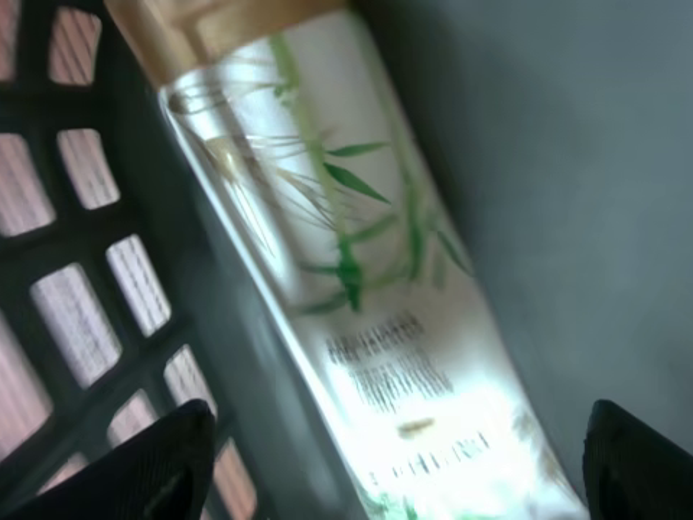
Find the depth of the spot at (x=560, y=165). 13.8 centimeters
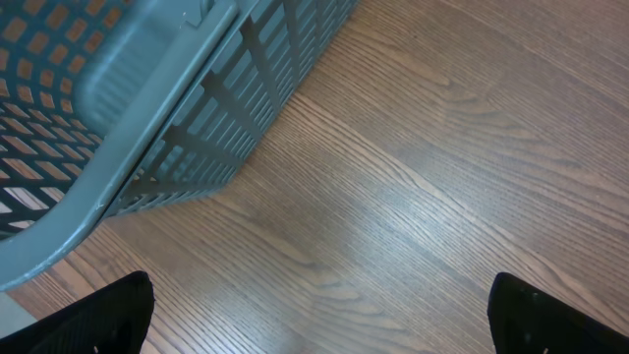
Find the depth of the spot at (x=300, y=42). 27.0 centimeters
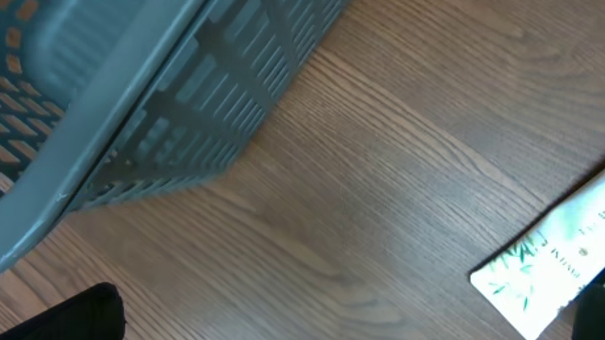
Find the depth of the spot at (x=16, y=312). 44.1 centimeters
